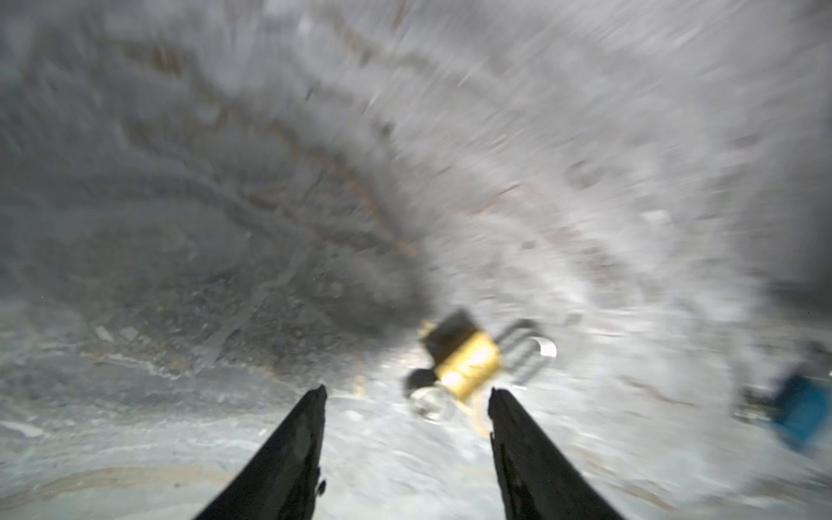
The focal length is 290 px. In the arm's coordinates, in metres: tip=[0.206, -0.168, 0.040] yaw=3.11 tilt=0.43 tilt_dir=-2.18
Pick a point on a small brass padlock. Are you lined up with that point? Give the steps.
Small brass padlock: at (464, 360)
Where the gripper would land: (388, 365)
Gap right in the image ≈ 0.029 m
Gap up in the image ≈ 0.004 m
Image right, in the arm's axes = (cos(yaw), sin(yaw)) = (cos(3.11), sin(3.11)) = (-1.000, 0.032)
Image up, in the arm's axes = (-sin(yaw), cos(yaw)) = (-0.032, -1.000)
Move = gap right × image right + gap up × image up = 0.029 × (-1.000, 0.032) + 0.004 × (-0.032, -1.000) = (-0.029, -0.003) m
New position = tip + move = (0.206, -0.168) + (-0.029, -0.003) = (0.177, -0.171) m
Length of the move = √((-0.029)² + (-0.003)²) = 0.029 m
Lined up (within 0.02 m)? 0.029 ≥ 0.02, so no
